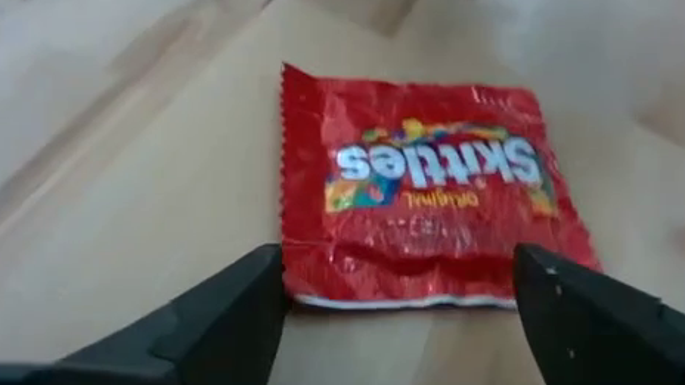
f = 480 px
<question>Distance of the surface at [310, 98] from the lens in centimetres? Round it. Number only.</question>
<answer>13</answer>
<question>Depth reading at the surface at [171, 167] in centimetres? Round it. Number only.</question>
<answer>12</answer>
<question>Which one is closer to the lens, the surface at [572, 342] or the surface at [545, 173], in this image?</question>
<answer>surface at [572, 342]</answer>
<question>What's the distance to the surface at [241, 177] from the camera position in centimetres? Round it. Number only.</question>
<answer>12</answer>
